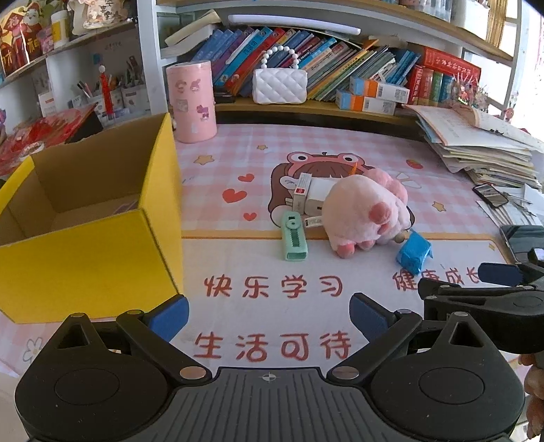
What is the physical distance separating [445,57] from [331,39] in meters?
0.348

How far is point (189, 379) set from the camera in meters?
0.055

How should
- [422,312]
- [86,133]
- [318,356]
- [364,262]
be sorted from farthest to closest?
1. [86,133]
2. [364,262]
3. [422,312]
4. [318,356]

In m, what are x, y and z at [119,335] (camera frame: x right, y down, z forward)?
(-0.056, 0.042, 0.077)

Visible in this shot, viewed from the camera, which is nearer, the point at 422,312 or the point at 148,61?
the point at 422,312

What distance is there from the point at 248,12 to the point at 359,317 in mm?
727

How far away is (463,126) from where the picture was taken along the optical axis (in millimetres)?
410

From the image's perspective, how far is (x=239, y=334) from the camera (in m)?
0.214

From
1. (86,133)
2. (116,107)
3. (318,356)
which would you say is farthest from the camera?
(116,107)

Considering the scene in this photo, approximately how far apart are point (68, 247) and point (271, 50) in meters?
0.573

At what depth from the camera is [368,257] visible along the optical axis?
28.4 cm

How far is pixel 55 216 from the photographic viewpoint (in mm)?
329

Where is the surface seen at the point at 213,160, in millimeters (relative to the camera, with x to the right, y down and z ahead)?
(-103, -109, 448)

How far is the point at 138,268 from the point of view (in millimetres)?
182

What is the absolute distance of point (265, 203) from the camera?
0.354 metres

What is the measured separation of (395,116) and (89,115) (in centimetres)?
82.3

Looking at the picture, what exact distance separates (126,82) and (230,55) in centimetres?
39.1

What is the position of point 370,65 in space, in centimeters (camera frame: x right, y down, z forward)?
(25.1, -40.3, 55.0)

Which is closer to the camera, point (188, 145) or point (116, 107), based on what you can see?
point (188, 145)

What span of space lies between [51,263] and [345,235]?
10.96 inches

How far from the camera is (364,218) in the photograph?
0.802 ft

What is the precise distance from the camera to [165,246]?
0.197m

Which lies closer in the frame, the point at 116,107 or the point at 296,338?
the point at 296,338
